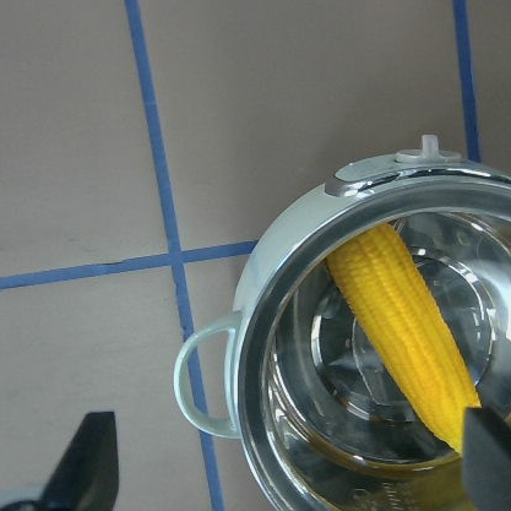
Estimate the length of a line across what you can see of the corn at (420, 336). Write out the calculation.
Real size ≈ 4.6 cm
Opposite edges: (381, 359), (444, 323)
Apparent size = √((444 - 381)² + (359 - 323)²) = 73 px
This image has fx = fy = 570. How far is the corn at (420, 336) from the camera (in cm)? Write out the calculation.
Distance from the camera = focal length · real size / apparent size = 570 · 4.6 / 73 = 35.9 cm
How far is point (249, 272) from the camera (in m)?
0.378
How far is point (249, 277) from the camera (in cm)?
36.8
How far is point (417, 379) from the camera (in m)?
0.363
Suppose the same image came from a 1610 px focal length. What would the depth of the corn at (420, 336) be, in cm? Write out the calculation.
Distance from the camera = focal length · real size / apparent size = 1610 · 4.6 / 73 = 101.5 cm
